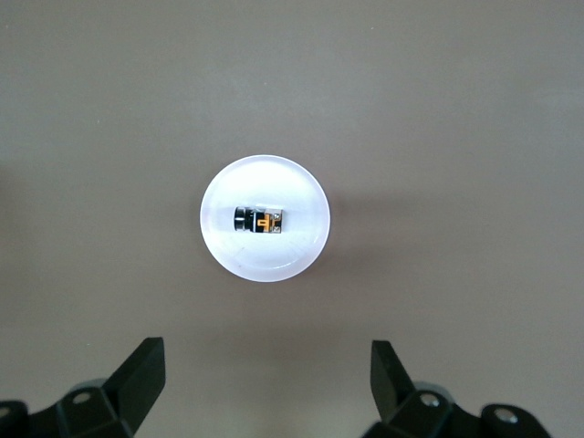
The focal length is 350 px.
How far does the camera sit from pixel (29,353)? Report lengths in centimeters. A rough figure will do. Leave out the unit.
56
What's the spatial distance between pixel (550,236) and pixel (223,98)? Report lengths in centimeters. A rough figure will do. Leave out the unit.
52
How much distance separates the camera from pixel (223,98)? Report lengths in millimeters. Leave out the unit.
488
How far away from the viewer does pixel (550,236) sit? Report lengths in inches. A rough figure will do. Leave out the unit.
21
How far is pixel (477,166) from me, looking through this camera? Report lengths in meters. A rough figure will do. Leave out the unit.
0.51
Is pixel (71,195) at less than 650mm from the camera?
Yes
